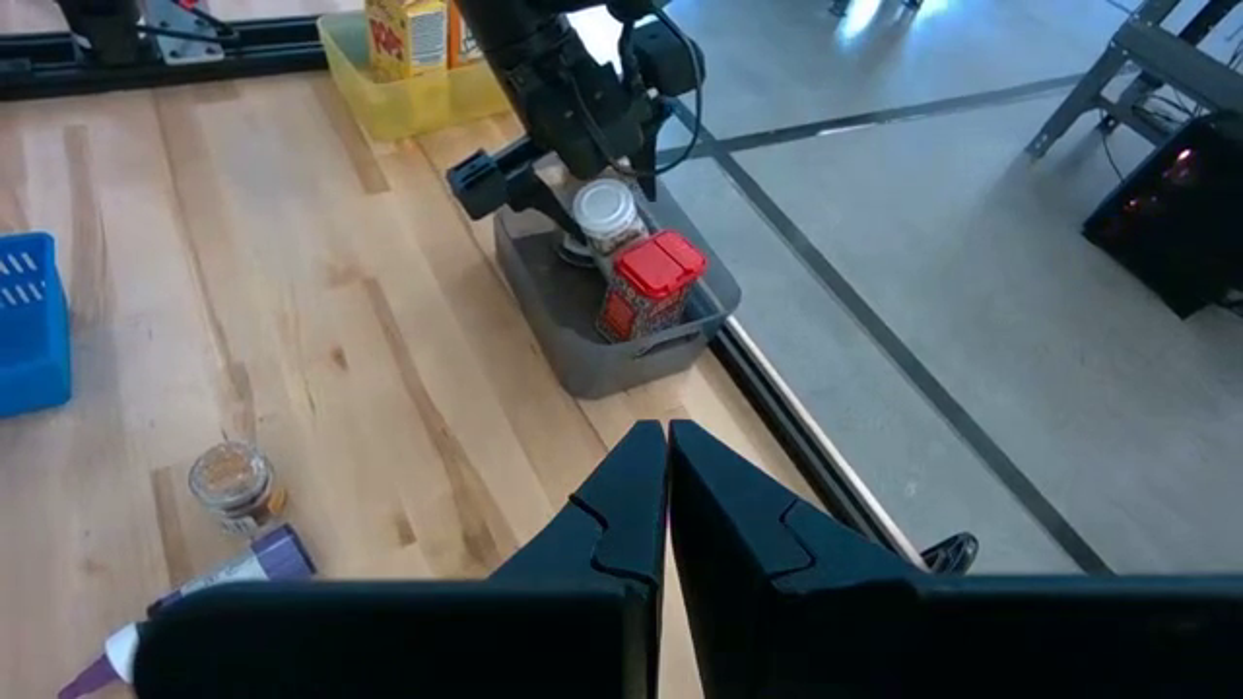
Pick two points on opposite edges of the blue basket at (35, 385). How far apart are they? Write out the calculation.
Physical size ≈ 11.6 cm
Edge pixels: (35, 233), (35, 408)
Size in pixels = 408 - 233 = 175 px
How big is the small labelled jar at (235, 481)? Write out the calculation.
Physical size ≈ 5.6 cm
Edge pixels: (208, 452), (271, 521)
Size in pixels = √((271 - 208)² + (521 - 452)²) = 93 px
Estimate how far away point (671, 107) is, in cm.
43.0
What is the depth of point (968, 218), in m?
2.290
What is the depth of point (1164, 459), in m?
1.772
